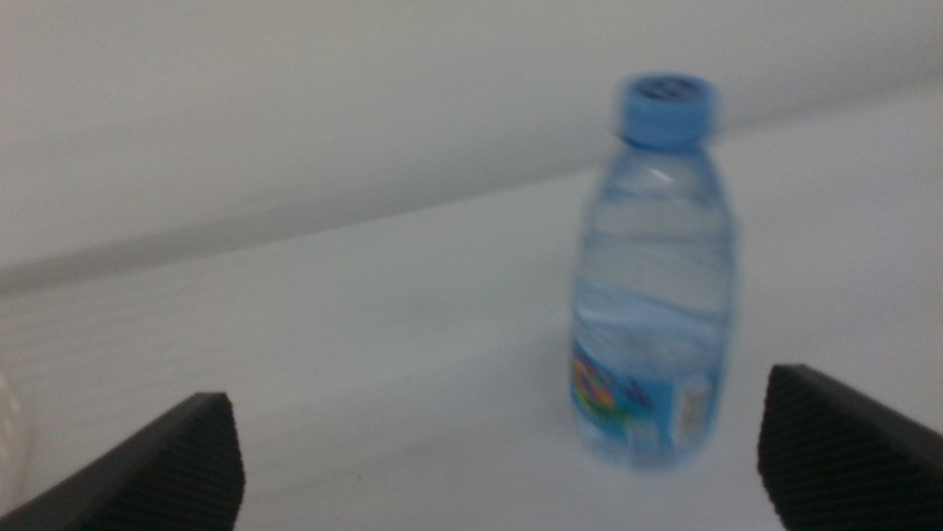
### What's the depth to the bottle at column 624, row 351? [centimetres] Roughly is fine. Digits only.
26

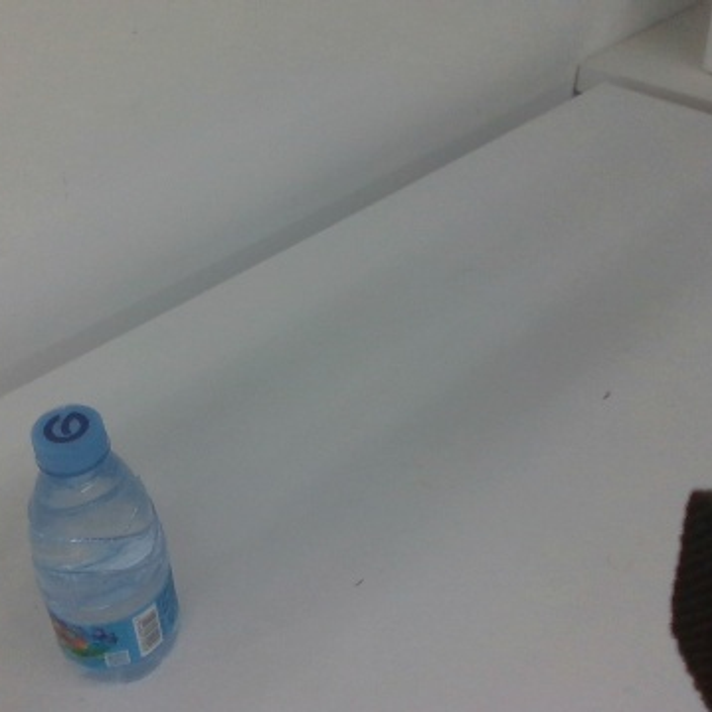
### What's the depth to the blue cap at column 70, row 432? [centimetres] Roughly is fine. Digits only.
39

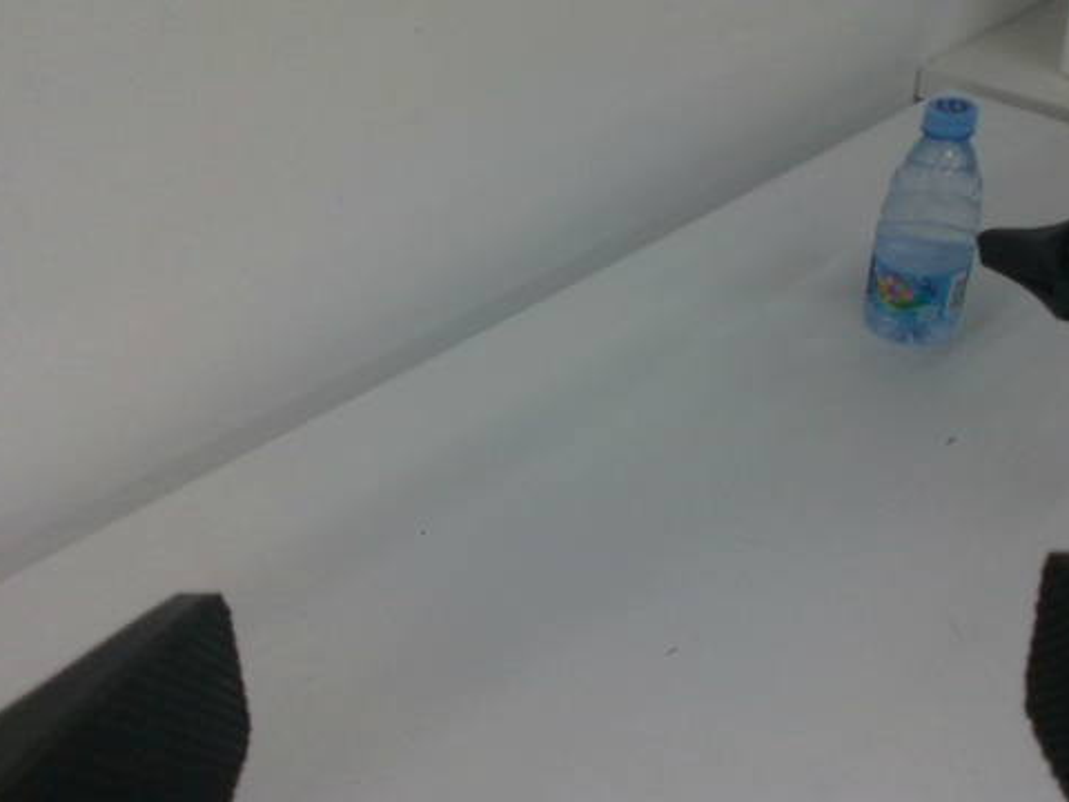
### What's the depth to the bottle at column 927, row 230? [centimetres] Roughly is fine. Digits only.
65

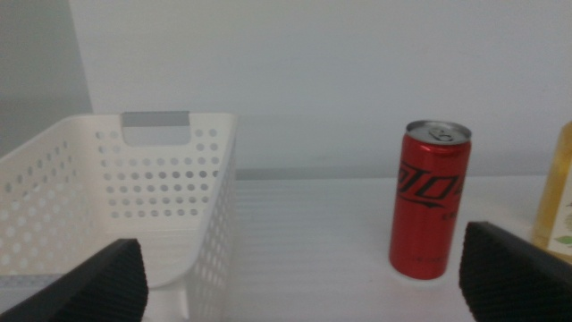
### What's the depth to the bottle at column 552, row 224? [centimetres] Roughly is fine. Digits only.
40

